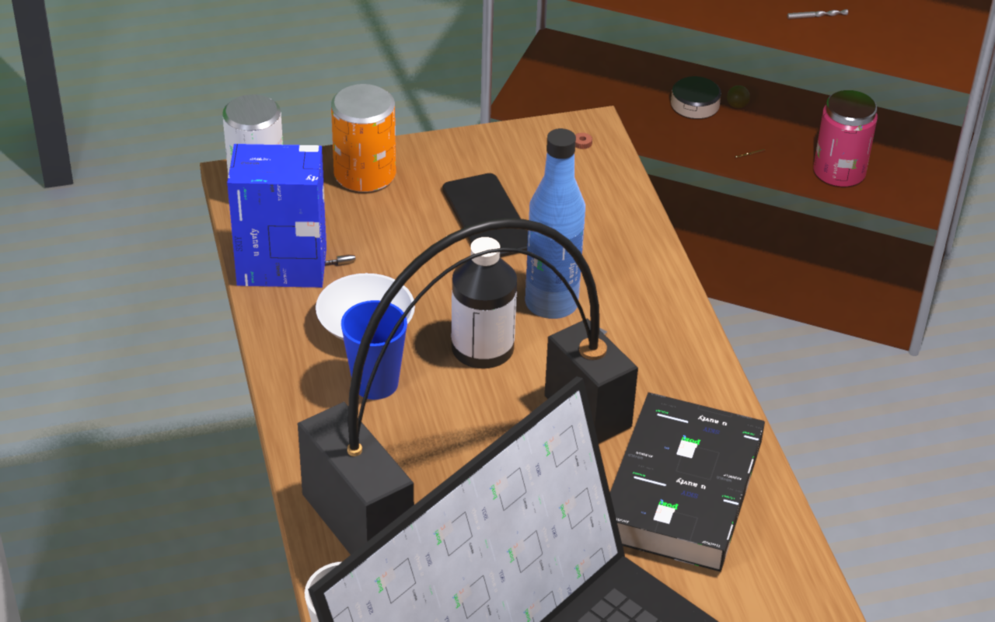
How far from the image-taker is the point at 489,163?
2.325 m

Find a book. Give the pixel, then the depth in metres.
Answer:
(685, 480), 1.915 metres

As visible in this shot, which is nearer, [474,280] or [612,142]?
[474,280]

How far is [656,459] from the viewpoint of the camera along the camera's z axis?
6.344 feet

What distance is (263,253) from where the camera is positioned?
2.121 m

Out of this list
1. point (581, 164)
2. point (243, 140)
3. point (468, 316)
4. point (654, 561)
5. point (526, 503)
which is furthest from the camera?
point (581, 164)

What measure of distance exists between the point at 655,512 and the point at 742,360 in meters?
1.449

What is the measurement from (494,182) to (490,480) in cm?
65.6

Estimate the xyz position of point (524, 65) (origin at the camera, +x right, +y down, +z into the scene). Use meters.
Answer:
(0.048, -0.438, 3.432)

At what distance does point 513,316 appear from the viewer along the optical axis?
6.708 feet

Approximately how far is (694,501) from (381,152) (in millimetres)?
607

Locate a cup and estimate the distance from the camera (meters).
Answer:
[392, 355], 1.986 meters

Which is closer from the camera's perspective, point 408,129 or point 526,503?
point 526,503

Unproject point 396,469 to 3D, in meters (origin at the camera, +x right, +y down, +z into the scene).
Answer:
(-0.095, 0.149, 1.815)

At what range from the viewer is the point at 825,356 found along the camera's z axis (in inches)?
130.46

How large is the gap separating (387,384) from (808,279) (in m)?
1.586

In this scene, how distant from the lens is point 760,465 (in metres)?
1.976

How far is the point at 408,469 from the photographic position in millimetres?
1960

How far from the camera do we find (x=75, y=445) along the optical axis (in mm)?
3121
